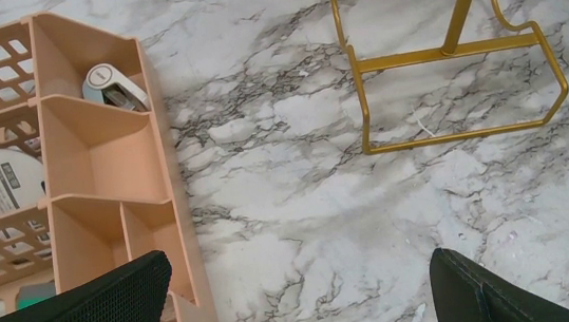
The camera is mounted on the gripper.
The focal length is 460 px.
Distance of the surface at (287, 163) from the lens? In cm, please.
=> About 37.7 cm
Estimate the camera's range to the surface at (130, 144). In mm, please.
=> About 373 mm
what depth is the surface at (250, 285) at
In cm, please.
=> About 33.1 cm
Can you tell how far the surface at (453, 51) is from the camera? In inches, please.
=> About 13.6 in
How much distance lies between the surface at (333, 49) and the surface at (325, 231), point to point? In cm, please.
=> About 17.8 cm
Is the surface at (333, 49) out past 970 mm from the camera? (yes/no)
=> No
